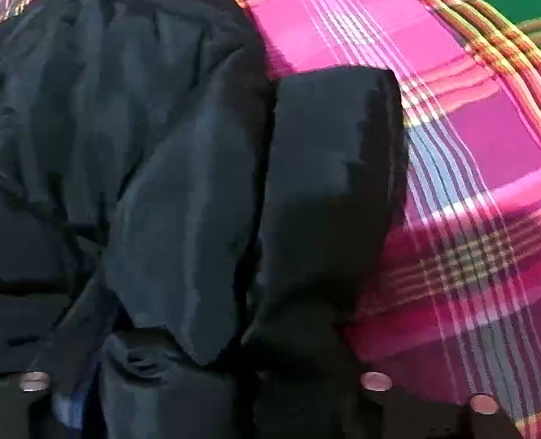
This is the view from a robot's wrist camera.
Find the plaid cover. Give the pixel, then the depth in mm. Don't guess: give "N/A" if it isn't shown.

518,104, 127 millimetres

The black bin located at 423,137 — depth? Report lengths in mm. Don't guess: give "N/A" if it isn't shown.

N/A

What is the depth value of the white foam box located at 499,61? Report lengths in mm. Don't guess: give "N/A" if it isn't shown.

N/A

